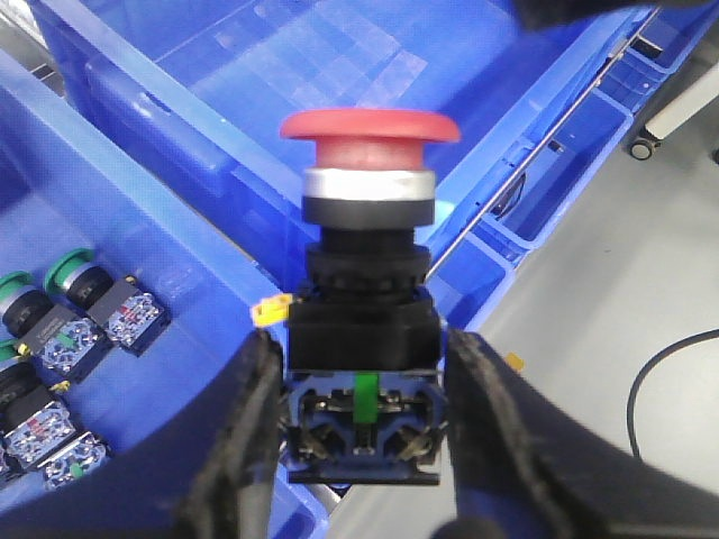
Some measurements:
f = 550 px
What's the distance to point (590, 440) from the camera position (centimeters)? It's roughly 7.5 centimeters from the lens.
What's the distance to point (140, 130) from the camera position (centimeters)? Looks like 32.3 centimeters.
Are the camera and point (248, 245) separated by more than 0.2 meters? yes
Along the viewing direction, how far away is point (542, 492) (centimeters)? Roughly 6.8 centimeters.
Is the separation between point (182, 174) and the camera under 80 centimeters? yes
